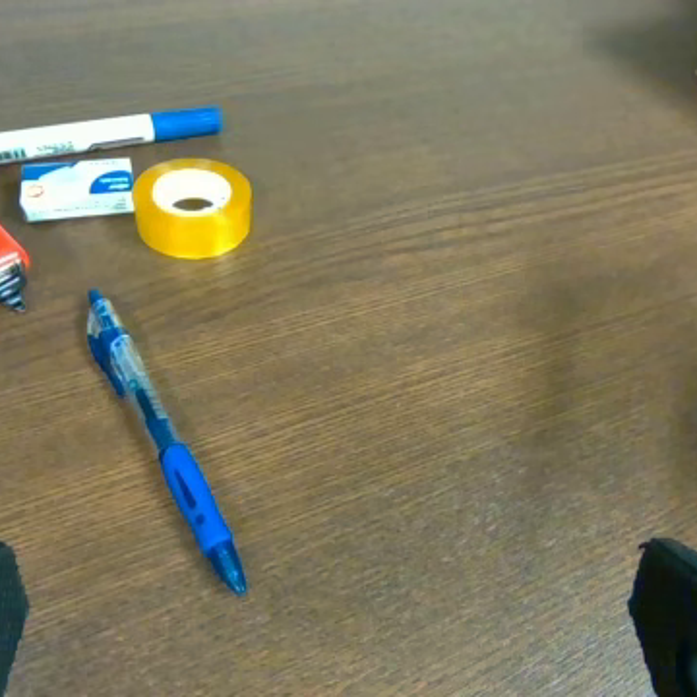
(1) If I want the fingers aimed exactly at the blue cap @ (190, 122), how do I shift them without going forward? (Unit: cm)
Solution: left by 8.1, then up by 3.2
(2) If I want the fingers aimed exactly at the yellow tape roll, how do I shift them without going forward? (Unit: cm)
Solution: left by 7.1, then up by 0.6
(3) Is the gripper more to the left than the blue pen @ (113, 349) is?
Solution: No
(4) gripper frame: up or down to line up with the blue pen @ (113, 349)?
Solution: down
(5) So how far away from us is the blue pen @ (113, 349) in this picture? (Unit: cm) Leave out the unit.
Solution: 25.0
